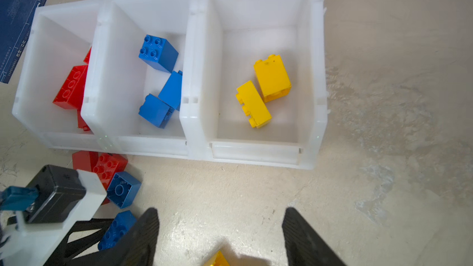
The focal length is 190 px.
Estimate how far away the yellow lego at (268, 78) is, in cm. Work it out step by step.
Real span ≈ 3.2 cm
Endpoints: (258, 82), (286, 72)
Span in the image = √((286 − 258)² + (82 − 72)²) = 30 px
Depth = focal length × real span / span in the image = 190 × 3.2 / 30 = 20.3 cm
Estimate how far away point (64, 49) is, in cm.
29.1
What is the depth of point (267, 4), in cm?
21.6
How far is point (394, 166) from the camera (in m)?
0.202
